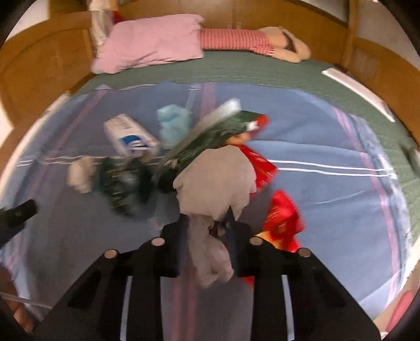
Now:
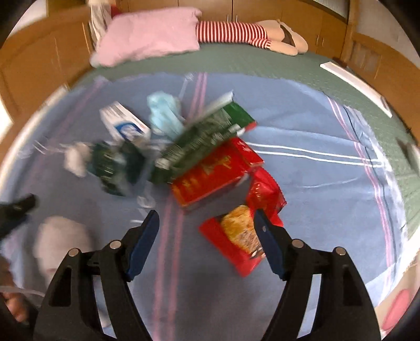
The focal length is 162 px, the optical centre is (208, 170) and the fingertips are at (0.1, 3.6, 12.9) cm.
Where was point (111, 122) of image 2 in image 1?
[116, 135]
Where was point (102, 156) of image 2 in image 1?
[110, 175]
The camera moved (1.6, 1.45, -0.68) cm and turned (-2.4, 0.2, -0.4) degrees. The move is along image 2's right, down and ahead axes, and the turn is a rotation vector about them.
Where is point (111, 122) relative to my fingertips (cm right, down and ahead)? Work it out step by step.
Match in image 1: (116, 135)
Lens distortion: too large to triangulate
Depth ≈ 24.0 cm
Right of the camera ≈ -17.3 cm
Down from the camera ≈ -8.5 cm
Offset = (right, down, depth) − fingertips = (-17.3, -8.5, 24.0) − (0.1, 3.6, 12.9) = (-17.4, -12.1, 11.1) cm
Between the fingers? no
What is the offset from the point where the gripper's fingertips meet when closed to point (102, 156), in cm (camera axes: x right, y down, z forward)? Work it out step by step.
Match in image 1: (110, 175)
Lens distortion: too large to triangulate
Depth ≈ 16.5 cm
Right of the camera ≈ -12.9 cm
Down from the camera ≈ -1.7 cm
Offset = (right, down, depth) − fingertips = (-12.9, -1.7, 16.5) − (0.1, 3.6, 12.9) = (-13.0, -5.3, 3.6) cm
Between the fingers? no
